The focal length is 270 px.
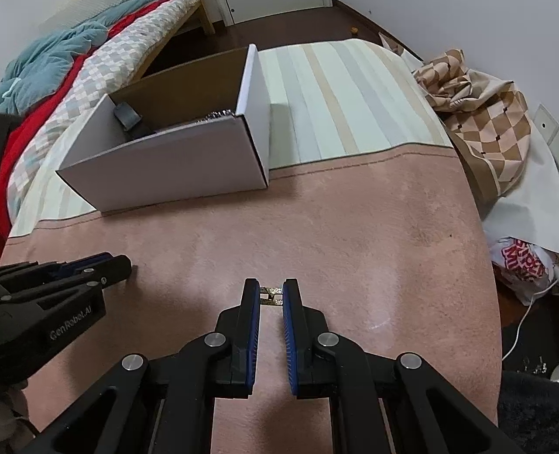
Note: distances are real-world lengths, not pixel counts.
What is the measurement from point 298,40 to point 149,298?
5.475 feet

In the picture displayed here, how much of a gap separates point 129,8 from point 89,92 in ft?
4.466

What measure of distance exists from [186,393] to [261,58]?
1.283 ft

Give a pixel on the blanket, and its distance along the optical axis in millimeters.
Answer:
[360, 236], 171 millimeters

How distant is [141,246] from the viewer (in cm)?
20.0

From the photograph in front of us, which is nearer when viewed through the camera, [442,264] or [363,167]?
[442,264]

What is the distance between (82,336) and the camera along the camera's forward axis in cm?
16.6

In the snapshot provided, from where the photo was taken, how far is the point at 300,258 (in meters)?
0.172

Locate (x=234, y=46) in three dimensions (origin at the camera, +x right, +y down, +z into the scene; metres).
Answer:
(-0.285, -1.176, 1.453)

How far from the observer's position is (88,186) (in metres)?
0.192

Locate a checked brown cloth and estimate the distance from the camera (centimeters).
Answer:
[486, 118], 47.0 centimeters

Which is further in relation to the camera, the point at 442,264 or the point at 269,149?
the point at 269,149

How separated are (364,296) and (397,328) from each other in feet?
0.092

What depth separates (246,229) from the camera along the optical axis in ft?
0.624

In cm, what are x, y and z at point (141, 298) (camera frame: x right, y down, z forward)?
(-10.2, 5.4, 17.6)

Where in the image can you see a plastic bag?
[526, 267]

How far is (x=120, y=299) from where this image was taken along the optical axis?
0.585 ft

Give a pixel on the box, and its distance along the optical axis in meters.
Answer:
(185, 162), 0.176 meters

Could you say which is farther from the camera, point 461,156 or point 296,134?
point 461,156

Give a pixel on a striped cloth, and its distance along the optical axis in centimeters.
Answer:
[338,97], 24.9 centimeters

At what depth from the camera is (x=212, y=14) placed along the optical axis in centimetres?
165.6

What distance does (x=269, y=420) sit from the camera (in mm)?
123
